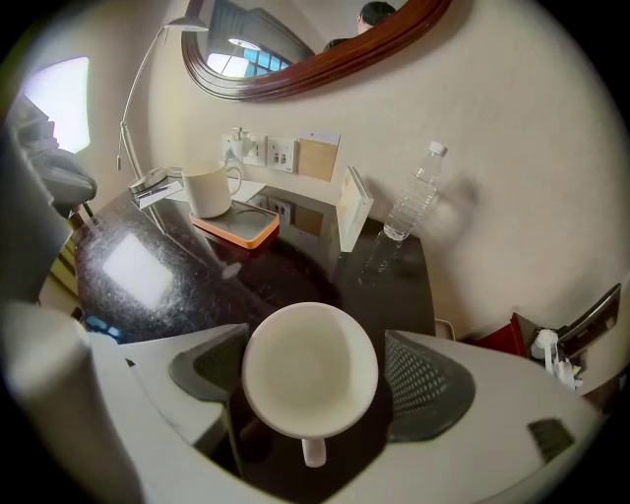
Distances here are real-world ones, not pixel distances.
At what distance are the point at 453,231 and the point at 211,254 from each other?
1.834ft

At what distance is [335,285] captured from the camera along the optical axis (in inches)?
8.74

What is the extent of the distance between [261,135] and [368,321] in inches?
19.81

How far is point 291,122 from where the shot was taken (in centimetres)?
29.4

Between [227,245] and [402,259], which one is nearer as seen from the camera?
[227,245]

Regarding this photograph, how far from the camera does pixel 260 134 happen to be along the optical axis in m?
0.333

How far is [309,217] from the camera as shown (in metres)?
0.338

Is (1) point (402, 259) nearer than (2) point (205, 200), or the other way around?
(2) point (205, 200)

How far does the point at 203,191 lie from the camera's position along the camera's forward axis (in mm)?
208

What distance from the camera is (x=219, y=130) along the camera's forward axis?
1.147 ft

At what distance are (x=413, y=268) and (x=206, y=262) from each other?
0.388 meters

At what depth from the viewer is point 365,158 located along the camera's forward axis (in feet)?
0.985

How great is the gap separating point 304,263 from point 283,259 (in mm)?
35

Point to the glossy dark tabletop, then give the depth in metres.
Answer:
(295,272), 0.227 metres

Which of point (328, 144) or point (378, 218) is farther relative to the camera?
point (378, 218)

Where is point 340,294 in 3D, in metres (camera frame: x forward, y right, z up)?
(0.213, 0.034, -0.060)

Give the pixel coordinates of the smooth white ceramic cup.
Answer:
[310, 367]

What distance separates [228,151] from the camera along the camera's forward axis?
1.231 feet

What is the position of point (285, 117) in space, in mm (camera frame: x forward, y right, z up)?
(288, -78, 342)
